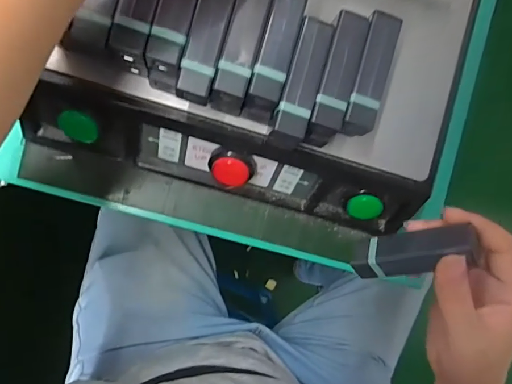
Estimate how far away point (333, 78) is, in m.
0.317
